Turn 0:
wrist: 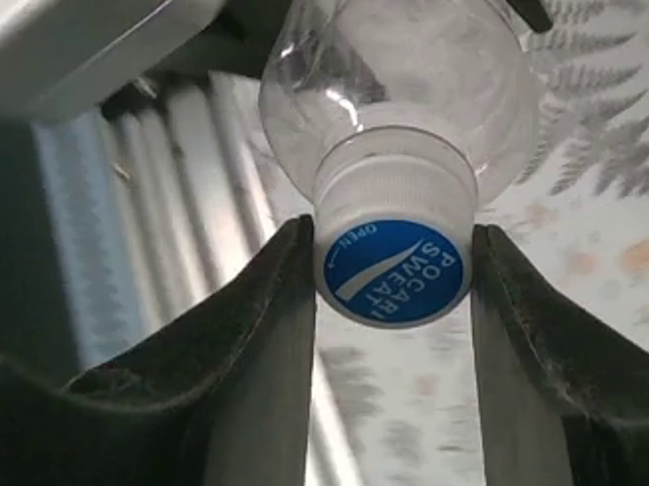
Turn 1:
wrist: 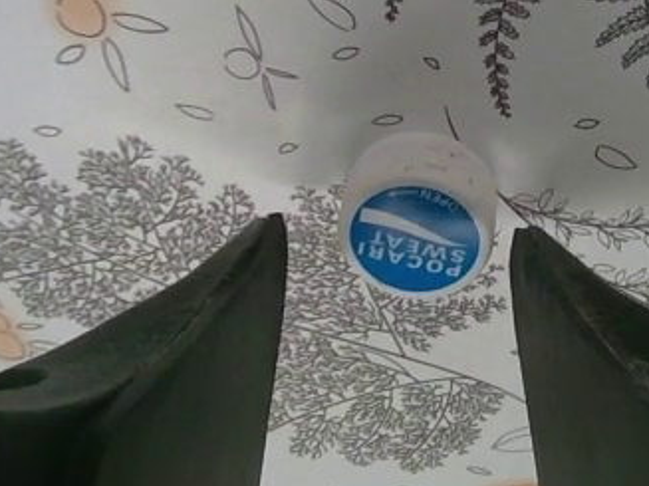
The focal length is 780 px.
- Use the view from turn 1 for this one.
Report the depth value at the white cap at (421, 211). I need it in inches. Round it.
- ~5 inches
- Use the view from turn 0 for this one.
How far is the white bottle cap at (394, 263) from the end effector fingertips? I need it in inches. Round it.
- ~1 inch
